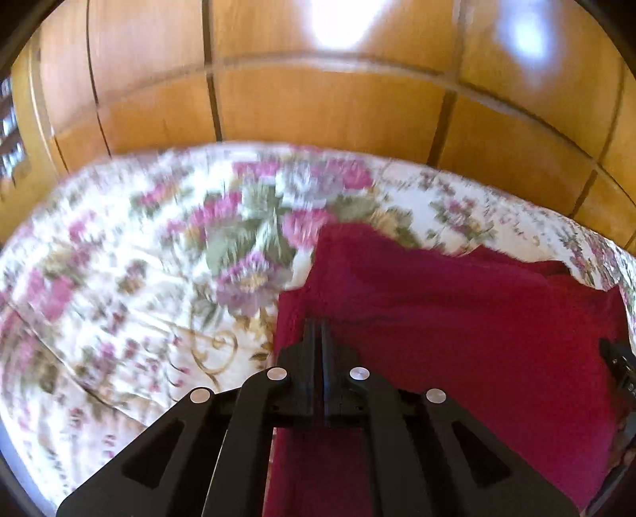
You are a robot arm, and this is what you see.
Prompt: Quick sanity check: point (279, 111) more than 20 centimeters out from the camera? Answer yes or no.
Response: Yes

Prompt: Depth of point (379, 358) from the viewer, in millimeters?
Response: 140 millimeters

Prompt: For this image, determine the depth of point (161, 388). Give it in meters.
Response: 0.117 meters

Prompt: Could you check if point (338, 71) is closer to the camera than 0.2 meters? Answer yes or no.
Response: No

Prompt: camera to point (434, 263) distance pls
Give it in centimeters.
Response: 18.0 centimeters

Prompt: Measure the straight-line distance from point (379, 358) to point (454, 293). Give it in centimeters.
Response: 8.0 centimeters

